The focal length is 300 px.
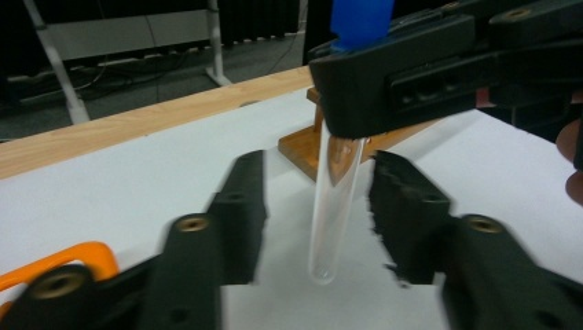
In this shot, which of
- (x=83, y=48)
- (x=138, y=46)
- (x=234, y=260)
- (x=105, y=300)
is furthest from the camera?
(x=138, y=46)

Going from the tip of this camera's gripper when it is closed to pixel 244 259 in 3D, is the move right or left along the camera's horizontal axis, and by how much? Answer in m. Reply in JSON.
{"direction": "left", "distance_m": 0.023}

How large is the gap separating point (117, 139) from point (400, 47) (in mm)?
359

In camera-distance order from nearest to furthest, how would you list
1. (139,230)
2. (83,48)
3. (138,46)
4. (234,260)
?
(234,260) → (139,230) → (83,48) → (138,46)

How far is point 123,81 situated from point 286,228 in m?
1.812

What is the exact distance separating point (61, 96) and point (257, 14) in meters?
1.403

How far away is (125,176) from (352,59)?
0.265 meters

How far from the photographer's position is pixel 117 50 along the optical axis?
4.686 feet

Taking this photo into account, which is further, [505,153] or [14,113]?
[14,113]

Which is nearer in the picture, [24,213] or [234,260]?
[234,260]

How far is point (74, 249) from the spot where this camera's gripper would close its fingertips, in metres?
0.142

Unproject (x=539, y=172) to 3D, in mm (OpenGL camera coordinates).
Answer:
(274, -7, -327)

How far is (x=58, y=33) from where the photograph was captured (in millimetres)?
1254

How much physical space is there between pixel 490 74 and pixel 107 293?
0.320 feet

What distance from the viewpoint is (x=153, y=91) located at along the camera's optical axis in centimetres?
164.2

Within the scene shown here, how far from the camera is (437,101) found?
0.072 m

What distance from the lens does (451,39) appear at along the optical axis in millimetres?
69

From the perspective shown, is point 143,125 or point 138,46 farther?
point 138,46

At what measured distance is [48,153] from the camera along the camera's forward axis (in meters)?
0.320

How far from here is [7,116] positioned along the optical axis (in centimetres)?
137.0

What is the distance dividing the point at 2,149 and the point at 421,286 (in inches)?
16.91

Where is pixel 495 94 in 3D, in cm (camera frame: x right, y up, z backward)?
(5.0, 1.8, -7.3)

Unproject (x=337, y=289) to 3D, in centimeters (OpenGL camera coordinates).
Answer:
(3.2, -8.6, -20.7)

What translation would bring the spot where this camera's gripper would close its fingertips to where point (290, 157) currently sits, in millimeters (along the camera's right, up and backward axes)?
(-10, 16, -192)

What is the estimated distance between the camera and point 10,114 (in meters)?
1.384

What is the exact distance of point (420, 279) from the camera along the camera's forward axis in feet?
0.264

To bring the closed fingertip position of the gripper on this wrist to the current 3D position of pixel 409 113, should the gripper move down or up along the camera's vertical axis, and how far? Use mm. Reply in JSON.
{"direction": "up", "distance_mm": 21}
